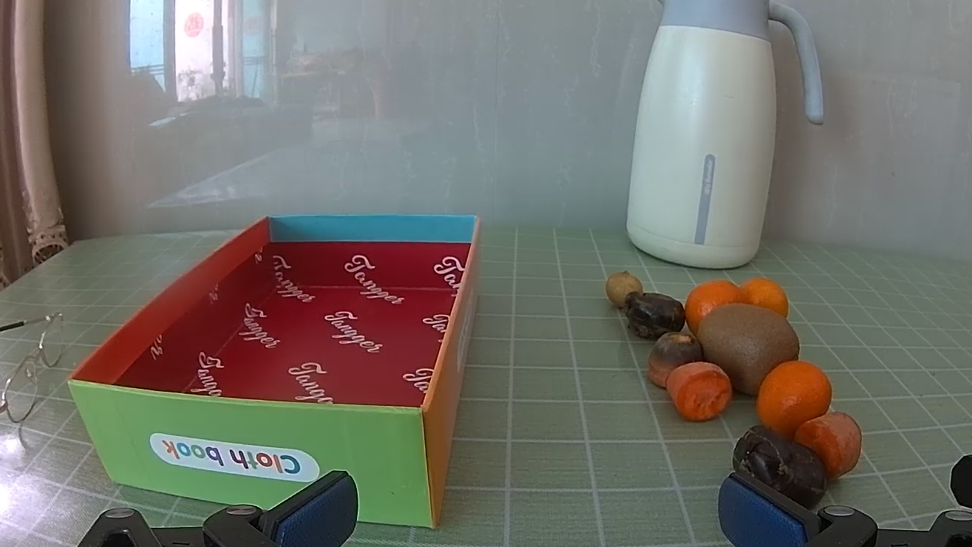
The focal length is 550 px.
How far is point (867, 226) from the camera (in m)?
0.57
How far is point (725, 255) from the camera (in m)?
0.46
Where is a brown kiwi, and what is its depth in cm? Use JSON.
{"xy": [747, 341], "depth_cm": 28.1}
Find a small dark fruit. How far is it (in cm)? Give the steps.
Location: (673, 351)
Endpoints: (648, 373), (695, 338)
Apparent span = √((695 − 648)² + (373 − 338)²) = 59 px
Physical span ≈ 3.2 cm
Depth = focal length × physical span ÷ apparent span = 550 × 3.2 ÷ 59 = 29.8 cm
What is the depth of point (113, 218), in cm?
55.5
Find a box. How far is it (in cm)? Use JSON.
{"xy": [308, 351], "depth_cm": 31.1}
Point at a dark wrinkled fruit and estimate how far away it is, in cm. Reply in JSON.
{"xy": [784, 465], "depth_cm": 19.8}
